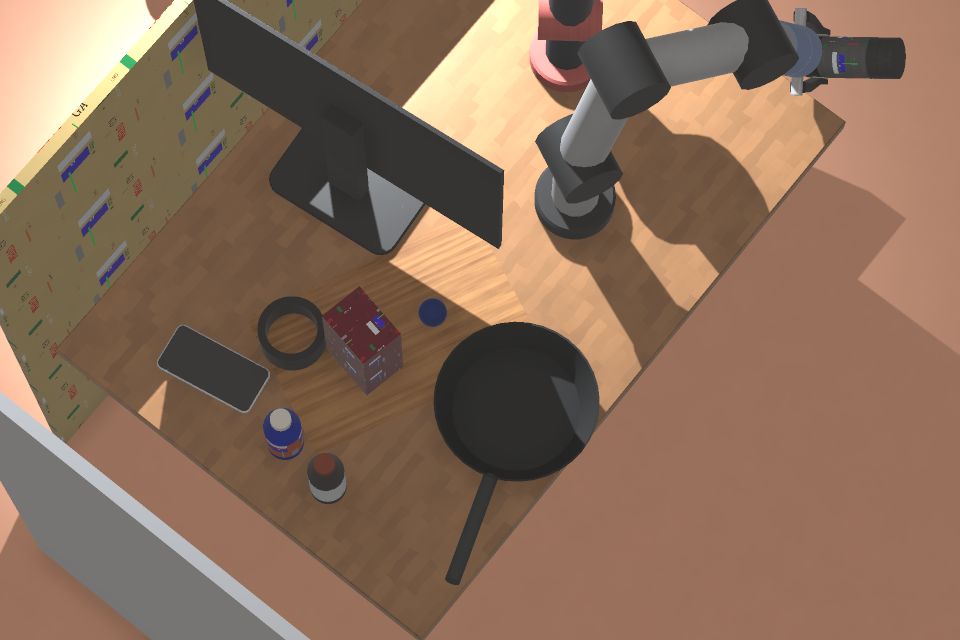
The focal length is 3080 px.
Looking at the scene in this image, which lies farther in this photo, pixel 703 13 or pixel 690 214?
pixel 703 13

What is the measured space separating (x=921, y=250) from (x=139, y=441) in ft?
4.556

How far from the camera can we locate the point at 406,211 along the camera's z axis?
4.569 m

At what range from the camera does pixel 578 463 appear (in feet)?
17.173

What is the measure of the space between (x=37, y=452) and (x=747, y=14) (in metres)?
1.133

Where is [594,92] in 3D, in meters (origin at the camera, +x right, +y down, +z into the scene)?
(0.155, -0.309, 4.181)

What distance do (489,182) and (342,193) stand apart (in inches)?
16.35

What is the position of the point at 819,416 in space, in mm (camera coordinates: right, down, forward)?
(579, 165, 5261)

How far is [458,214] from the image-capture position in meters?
4.434

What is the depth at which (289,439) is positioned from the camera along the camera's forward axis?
4.378 metres

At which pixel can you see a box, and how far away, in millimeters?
(363, 340), 4348 millimeters

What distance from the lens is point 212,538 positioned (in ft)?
17.035

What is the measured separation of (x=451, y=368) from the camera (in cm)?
447.6

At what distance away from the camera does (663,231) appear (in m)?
4.572

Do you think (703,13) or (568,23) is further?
(703,13)

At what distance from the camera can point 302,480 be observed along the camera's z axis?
445.6cm

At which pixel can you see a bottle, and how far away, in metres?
[326, 478], 4.344 metres

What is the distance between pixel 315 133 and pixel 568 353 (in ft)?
1.606
